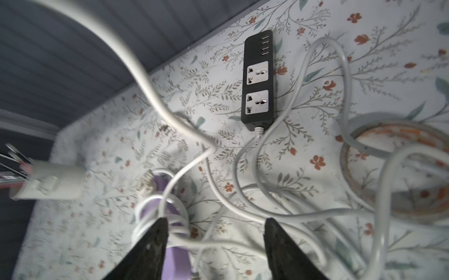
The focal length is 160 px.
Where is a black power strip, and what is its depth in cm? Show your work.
Position in the image: (258, 88)
Opposite edges: (243, 80), (274, 80)
Size in the image = 274 - 243 = 31 px
True size ~ 4.9 cm
Distance = focal length * true size / size in the image = 160 * 4.9 / 31 = 25.3 cm
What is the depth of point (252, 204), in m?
0.20
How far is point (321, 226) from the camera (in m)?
0.18
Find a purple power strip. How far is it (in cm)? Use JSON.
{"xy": [176, 270], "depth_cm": 18.1}
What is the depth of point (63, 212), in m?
0.46
